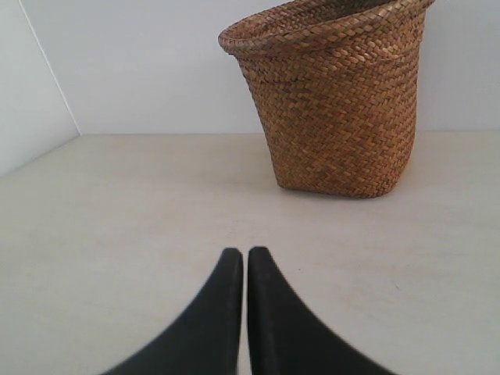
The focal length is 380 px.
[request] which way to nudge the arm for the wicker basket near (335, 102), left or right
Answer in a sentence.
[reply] Horizontally, the wicker basket near (335, 102) is offset from the gripper to the right.
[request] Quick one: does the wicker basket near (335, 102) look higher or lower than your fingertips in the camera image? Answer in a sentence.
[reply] In the camera image, the wicker basket near (335, 102) appears higher than the fingertips.
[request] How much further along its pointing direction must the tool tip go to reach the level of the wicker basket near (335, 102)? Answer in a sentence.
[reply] The remaining forward travel before the fingers are even with the wicker basket near (335, 102) is 333 mm.
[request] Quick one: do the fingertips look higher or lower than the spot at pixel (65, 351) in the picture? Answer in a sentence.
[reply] In the picture, the fingertips appear higher than the spot at pixel (65, 351).
